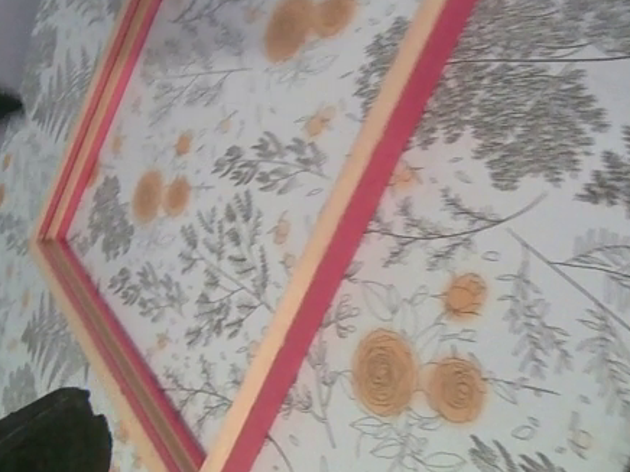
What is the distance between the camera and the point at (585, 338) in centimetres? No need to be exact. Answer in a sentence. -> The depth of the point at (585, 338) is 22 cm.
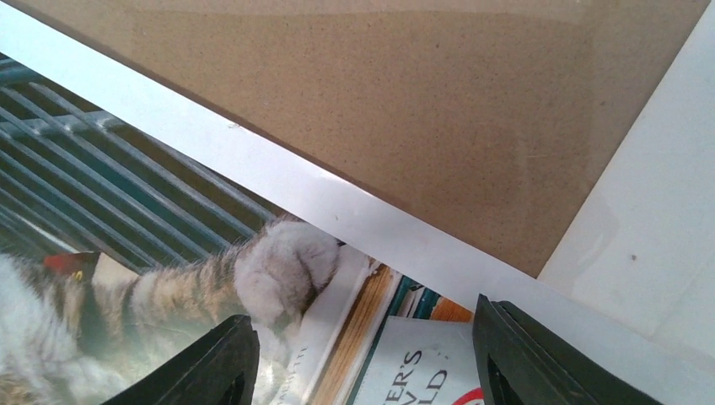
What is the distance between the camera and the point at (573, 216) in centimetres? No need to be exact. Answer in a sentence. -> The depth of the point at (573, 216) is 9 cm.
